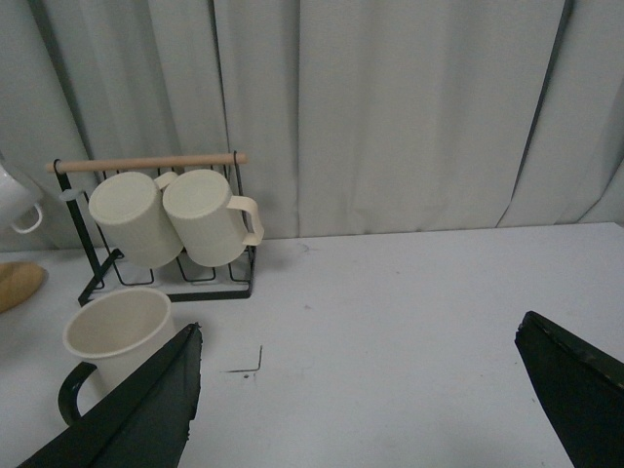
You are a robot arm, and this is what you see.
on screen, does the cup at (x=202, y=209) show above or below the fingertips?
Above.
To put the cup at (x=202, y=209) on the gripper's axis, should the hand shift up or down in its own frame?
down
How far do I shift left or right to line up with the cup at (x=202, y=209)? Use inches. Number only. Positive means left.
+5.1
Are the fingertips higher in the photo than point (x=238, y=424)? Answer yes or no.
Yes.
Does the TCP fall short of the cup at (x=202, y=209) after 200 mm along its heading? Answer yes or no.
Yes.
